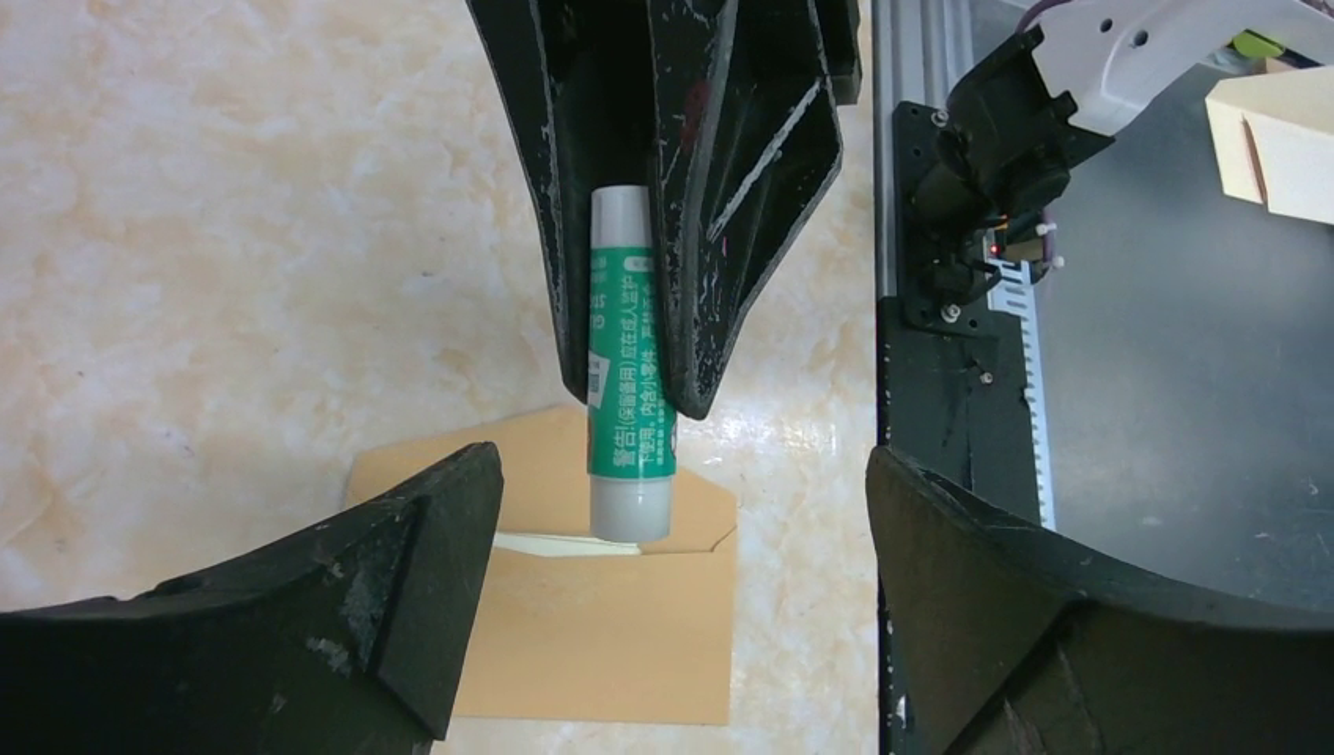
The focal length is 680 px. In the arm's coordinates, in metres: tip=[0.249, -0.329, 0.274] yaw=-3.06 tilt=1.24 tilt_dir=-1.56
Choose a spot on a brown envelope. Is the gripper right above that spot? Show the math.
Brown envelope: at (600, 645)
Where the gripper would land: (584, 569)
Error right in the image ~ 0.011 m
Error up in the image ~ -0.040 m
Image right, in the arm's axes = (cos(yaw), sin(yaw)) = (cos(-3.06), sin(-3.06)) = (-0.997, -0.082)
Image up, in the arm's axes = (-sin(yaw), cos(yaw)) = (0.082, -0.997)
Move = error right * image right + error up * image up = 0.011 * (-0.997, -0.082) + (-0.040) * (0.082, -0.997) = (-0.014, 0.039) m
New position = tip + move = (0.249, -0.329) + (-0.014, 0.039) = (0.235, -0.290) m
Distance to move = sqrt((-0.014)**2 + 0.039**2) = 0.041 m
Lined up (within 0.02 m)? 0.041 >= 0.02, so no
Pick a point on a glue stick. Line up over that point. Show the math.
Glue stick: at (631, 417)
Where the gripper would land: (584, 569)
Error right in the image ~ -0.013 m, after correcting for the viewing angle (in raw pixels, the point is right of the landing spot)
Error up in the image ~ 0.006 m
Image right, in the arm's axes = (cos(yaw), sin(yaw)) = (cos(-3.06), sin(-3.06)) = (-0.997, -0.082)
Image up, in the arm's axes = (-sin(yaw), cos(yaw)) = (0.082, -0.997)
Move = error right * image right + error up * image up = -0.013 * (-0.997, -0.082) + 0.006 * (0.082, -0.997) = (0.013, -0.005) m
New position = tip + move = (0.249, -0.329) + (0.013, -0.005) = (0.262, -0.334) m
Distance to move = sqrt(0.013**2 + (-0.005)**2) = 0.014 m
Lined up before moving (within 0.02 m)? 0.014 < 0.02, so yes
